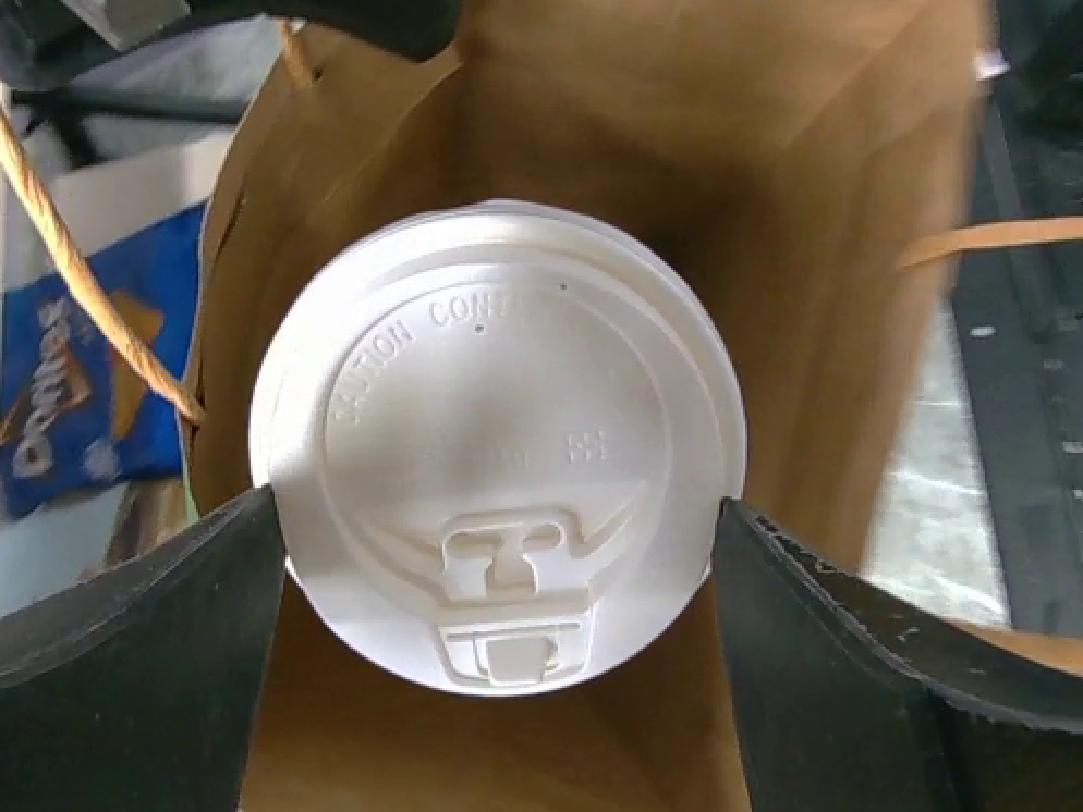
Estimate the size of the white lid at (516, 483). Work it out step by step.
Actual size ≈ 8.3 cm
Edge pixels: (411, 217), (593, 675)
Apparent size = sqrt((593 - 411)^2 + (675 - 217)^2) = 493 px
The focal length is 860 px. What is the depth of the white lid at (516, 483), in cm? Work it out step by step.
Distance from the camera = focal length * actual size / apparent size = 860 * 8.3 / 493 = 14.5 cm
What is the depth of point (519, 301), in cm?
13.2
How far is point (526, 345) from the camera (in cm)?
13.4
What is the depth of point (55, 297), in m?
0.650
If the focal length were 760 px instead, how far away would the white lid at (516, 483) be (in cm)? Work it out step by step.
Distance from the camera = focal length * actual size / apparent size = 760 * 8.3 / 493 = 12.8 cm
